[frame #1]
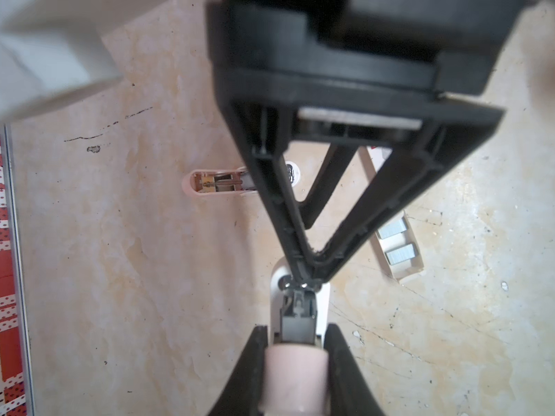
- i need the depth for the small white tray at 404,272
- 8.6 inches
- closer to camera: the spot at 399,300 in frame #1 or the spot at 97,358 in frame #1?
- The spot at 399,300 in frame #1
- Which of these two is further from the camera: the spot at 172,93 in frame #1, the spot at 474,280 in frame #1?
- The spot at 172,93 in frame #1
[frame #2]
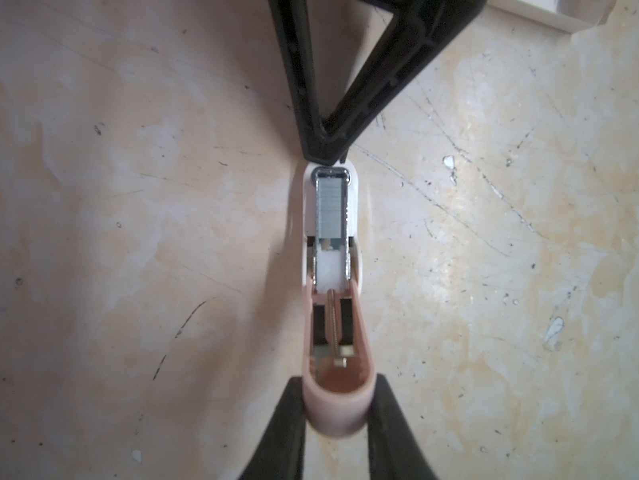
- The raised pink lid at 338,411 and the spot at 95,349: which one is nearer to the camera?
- The raised pink lid at 338,411
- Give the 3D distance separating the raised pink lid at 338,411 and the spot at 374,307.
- 3.3 inches
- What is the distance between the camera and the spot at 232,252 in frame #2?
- 5.6 inches
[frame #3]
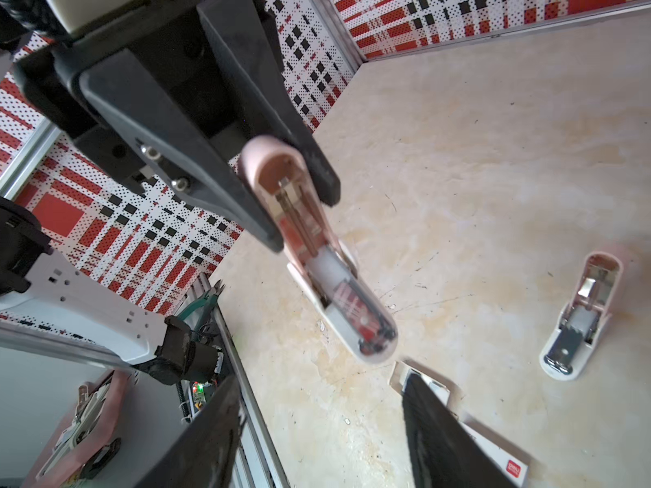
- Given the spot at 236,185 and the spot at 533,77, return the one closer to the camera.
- The spot at 236,185
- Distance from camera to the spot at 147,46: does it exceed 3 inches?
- Yes
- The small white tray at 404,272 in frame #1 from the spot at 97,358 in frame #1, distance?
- 15.8 inches
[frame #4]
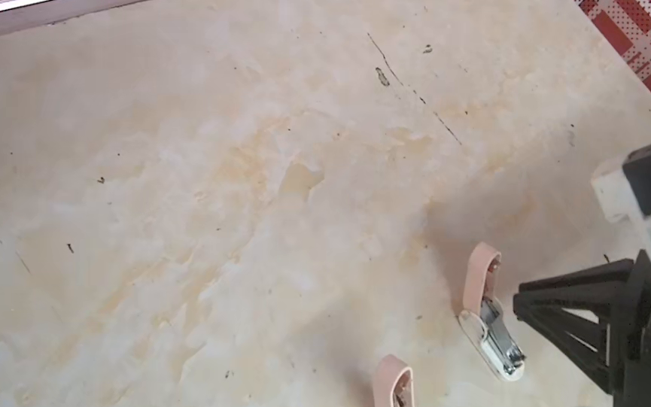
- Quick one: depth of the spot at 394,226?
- 17.1 inches
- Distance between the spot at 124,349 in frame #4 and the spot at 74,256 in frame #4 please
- 2.6 inches
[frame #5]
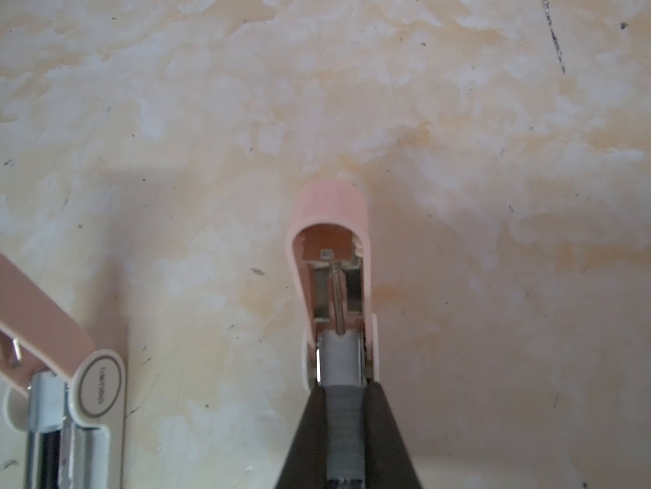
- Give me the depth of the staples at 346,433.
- 3.0 inches
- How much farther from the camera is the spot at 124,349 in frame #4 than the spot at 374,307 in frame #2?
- 7.6 inches
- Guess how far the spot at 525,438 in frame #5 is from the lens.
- 4.8 inches
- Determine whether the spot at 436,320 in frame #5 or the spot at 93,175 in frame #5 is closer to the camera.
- The spot at 436,320 in frame #5
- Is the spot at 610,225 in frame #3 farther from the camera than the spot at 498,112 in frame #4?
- No
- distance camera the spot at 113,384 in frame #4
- 13.1 inches
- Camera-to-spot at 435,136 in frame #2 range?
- 5.6 inches
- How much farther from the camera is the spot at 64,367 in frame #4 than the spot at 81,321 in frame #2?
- 7.4 inches
